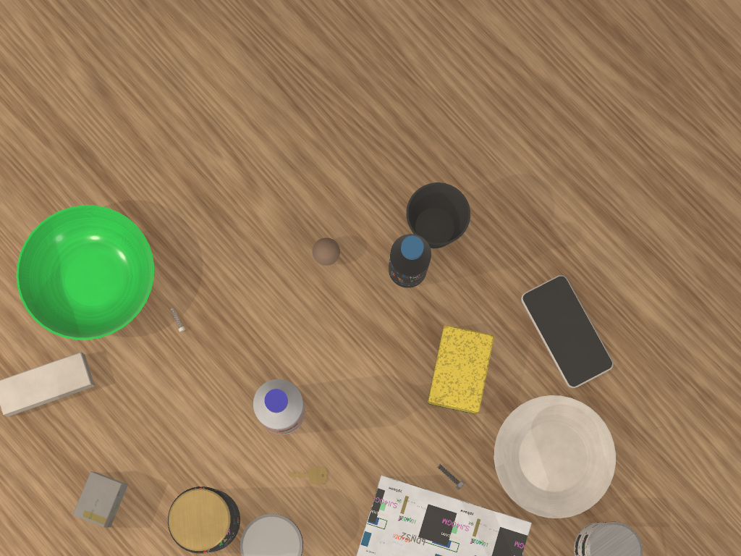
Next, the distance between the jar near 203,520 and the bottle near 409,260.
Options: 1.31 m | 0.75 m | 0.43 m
0.43 m
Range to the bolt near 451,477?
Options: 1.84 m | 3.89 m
1.84 m
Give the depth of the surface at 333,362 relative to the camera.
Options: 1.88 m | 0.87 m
1.88 m
